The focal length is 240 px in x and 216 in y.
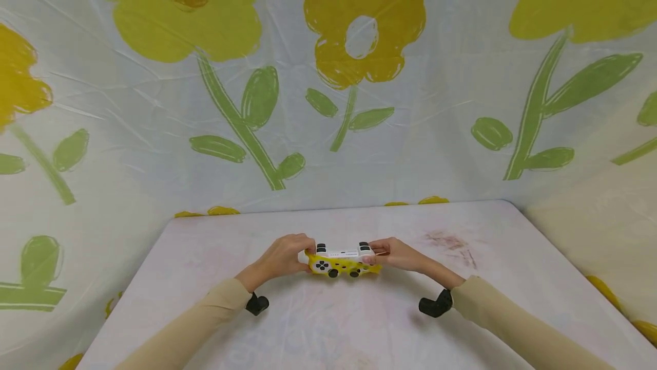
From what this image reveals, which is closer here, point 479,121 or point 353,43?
point 353,43

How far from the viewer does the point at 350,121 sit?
19.24 inches

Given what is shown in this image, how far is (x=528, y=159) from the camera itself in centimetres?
58.1

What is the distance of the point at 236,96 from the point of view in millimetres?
468

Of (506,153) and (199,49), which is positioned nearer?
(199,49)

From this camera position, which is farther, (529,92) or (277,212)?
(277,212)

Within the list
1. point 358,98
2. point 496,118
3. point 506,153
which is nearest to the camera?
point 358,98

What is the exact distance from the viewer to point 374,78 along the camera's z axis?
43.1 cm

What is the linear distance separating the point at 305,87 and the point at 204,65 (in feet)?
0.58

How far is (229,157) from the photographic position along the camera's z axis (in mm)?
575

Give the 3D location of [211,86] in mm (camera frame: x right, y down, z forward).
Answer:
(-201, -196, 441)

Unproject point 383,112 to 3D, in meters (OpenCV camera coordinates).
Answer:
(0.127, -0.157, 0.480)

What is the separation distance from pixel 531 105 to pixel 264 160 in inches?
23.06

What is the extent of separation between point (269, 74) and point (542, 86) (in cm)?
52.3

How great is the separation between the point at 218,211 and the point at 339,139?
1.466 ft

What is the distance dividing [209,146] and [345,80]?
13.21 inches

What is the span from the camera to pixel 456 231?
2.037ft

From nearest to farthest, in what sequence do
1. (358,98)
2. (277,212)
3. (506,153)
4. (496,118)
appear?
(358,98) < (496,118) < (506,153) < (277,212)

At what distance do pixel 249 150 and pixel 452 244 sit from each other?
55.0 cm

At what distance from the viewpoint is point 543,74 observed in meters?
0.45

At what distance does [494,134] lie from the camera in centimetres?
54.3

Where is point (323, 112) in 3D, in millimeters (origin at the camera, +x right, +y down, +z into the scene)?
(5, -155, 475)

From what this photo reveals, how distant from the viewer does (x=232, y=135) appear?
1.732ft
